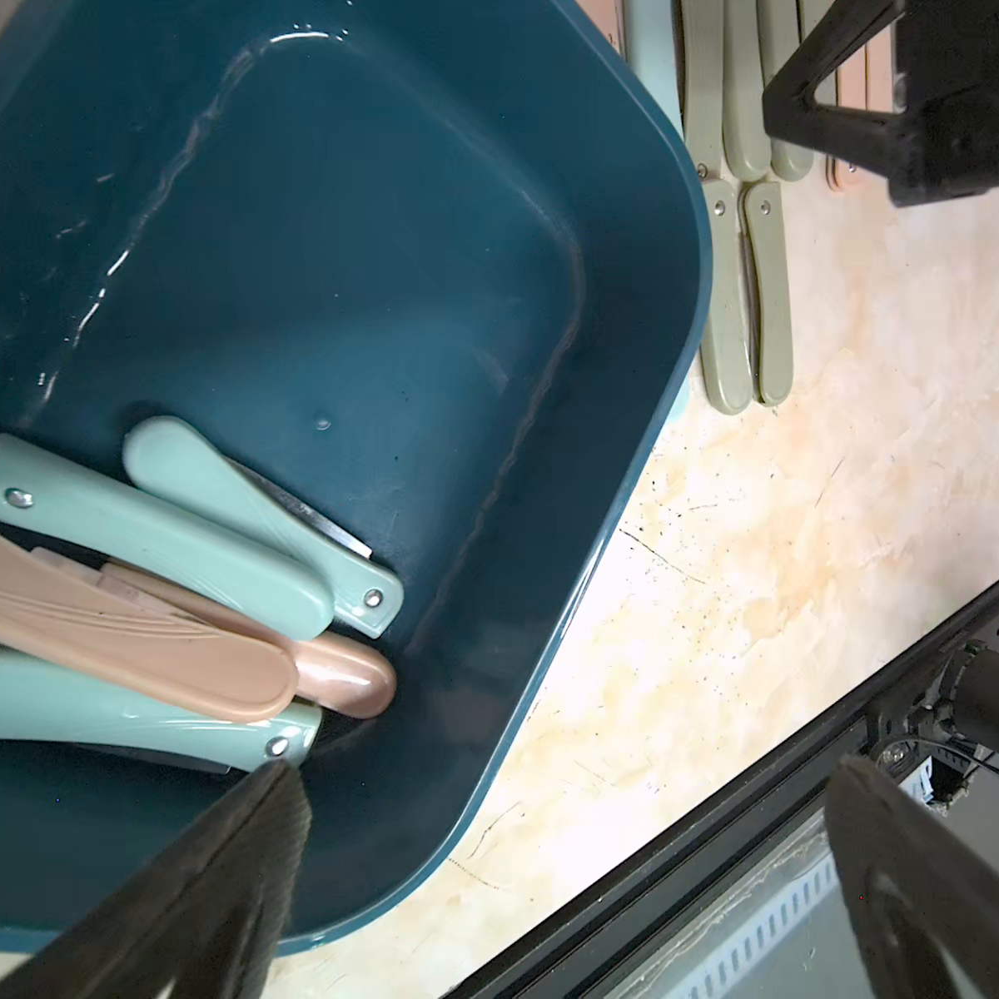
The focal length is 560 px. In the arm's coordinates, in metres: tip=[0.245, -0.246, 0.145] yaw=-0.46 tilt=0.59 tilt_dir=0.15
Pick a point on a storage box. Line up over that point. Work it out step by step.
Storage box: pixel (358, 243)
Where the gripper would land: (393, 591)
Offset right in the picture ≈ -0.006 m
Offset up in the picture ≈ 0.112 m
Picture right, in the arm's axes = (cos(yaw), sin(yaw)) = (cos(-0.46), sin(-0.46)) = (0.896, -0.444)
Picture up, in the arm's axes = (-sin(yaw), cos(yaw)) = (0.444, 0.896)
Move = offset right · picture right + offset up · picture up = -0.006 · (0.896, -0.444) + 0.112 · (0.444, 0.896) = (0.044, 0.103) m
Target = tip + move = (0.245, -0.246) + (0.044, 0.103) = (0.289, -0.143) m
Length of the move = √(0.044² + 0.103²) = 0.112 m
Lined up before the move (within 0.02 m)? 0.112 ≥ 0.02, so no
